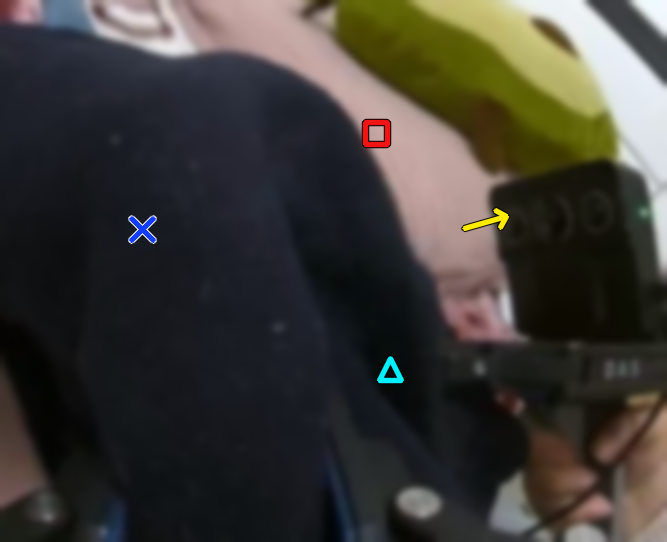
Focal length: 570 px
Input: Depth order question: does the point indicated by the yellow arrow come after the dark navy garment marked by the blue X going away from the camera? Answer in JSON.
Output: {"answer": true}
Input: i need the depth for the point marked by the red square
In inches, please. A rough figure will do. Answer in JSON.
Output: {"answer_in": 19}
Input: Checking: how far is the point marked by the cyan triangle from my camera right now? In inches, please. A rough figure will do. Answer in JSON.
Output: {"answer_in": 6}
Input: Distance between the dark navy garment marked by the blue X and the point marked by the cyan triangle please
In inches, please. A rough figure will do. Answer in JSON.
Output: {"answer_in": 3}
